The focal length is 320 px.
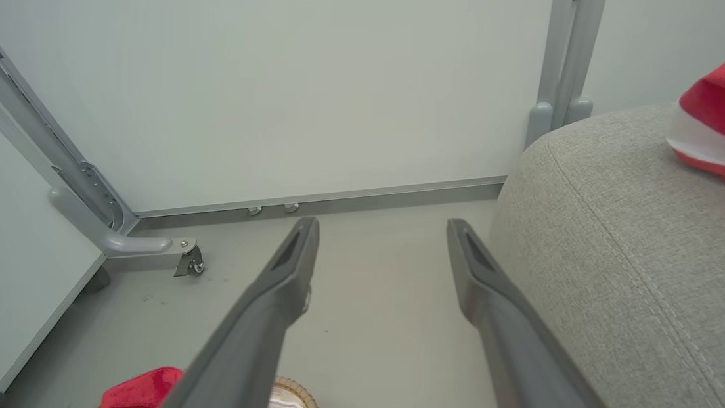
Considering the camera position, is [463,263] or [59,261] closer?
[463,263]

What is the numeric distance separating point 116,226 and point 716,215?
1024 millimetres

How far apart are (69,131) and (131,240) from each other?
260 mm

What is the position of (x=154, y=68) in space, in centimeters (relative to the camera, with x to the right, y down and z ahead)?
(-37.2, -24.4, 57.4)

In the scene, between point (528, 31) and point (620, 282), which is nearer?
point (620, 282)

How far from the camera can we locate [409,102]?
1.941 feet

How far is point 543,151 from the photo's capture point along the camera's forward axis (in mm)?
333

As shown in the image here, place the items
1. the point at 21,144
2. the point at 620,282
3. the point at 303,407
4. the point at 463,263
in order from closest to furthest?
the point at 463,263 → the point at 620,282 → the point at 303,407 → the point at 21,144

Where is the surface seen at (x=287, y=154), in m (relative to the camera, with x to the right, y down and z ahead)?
(-0.155, -0.105, 0.680)

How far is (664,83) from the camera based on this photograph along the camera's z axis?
1.755 ft

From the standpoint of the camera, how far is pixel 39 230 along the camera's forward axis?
588 millimetres

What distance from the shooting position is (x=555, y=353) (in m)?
0.063

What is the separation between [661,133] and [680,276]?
0.151 metres

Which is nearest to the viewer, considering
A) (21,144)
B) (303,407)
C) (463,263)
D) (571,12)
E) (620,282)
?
(463,263)

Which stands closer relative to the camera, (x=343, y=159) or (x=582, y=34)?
(x=582, y=34)

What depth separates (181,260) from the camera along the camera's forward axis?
0.697 meters

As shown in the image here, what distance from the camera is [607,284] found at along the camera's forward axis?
8.53 inches

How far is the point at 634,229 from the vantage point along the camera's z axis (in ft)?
0.722

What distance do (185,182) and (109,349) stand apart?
14.31 inches

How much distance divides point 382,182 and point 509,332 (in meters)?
0.650

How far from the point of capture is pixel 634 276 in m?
0.203

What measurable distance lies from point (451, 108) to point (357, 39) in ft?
0.679

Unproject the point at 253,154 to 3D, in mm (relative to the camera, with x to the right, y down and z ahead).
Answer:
(-230, -104, 685)
